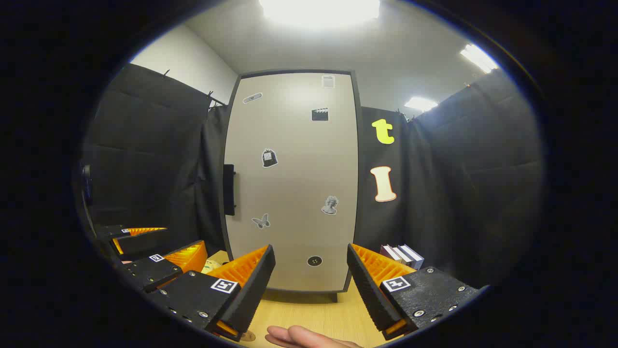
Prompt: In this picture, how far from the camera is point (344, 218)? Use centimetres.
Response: 29.8 cm

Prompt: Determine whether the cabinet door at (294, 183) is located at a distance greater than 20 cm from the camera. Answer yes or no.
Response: yes

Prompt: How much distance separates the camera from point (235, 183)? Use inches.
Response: 11.7 in

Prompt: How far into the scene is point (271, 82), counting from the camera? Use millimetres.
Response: 298 mm

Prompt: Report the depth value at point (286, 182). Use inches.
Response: 11.8 in

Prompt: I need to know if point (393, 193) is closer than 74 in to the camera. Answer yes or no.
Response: yes

